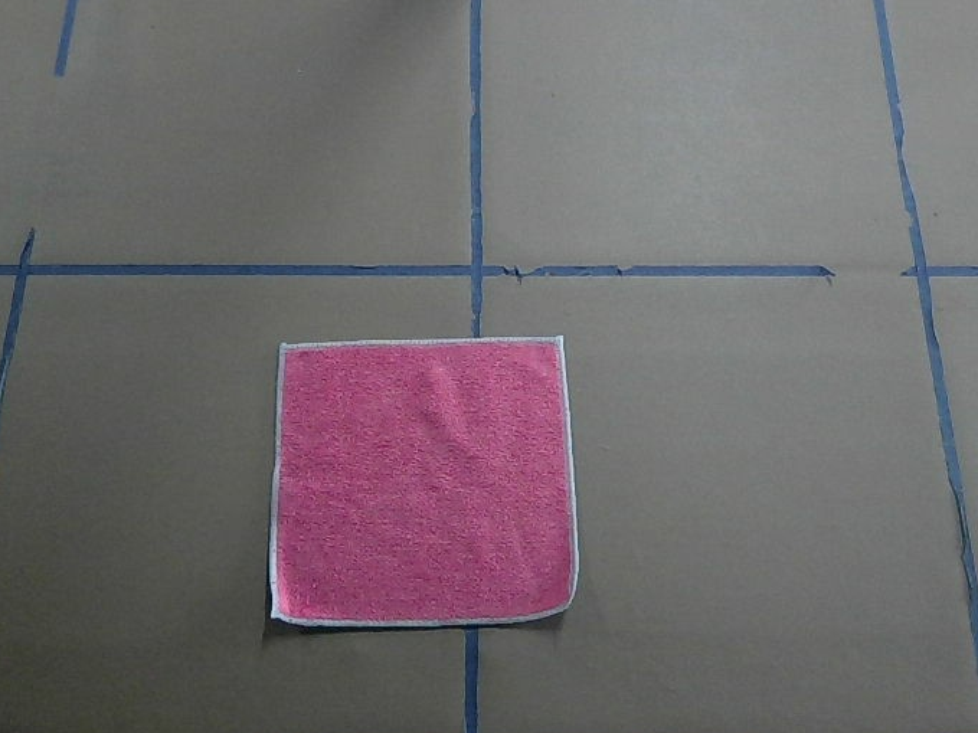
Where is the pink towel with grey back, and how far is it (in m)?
(415, 481), 0.825 m
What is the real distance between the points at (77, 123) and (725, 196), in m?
0.61
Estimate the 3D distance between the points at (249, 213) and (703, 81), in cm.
45.0
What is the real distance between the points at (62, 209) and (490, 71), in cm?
41.8
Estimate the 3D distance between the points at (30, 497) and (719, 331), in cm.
59.4
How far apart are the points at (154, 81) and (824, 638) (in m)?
0.78
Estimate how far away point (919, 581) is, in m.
0.80
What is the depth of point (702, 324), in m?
0.88
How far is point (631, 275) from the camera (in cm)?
89.8
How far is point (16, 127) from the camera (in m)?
0.94
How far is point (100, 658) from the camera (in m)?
0.77
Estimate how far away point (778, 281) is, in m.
0.90
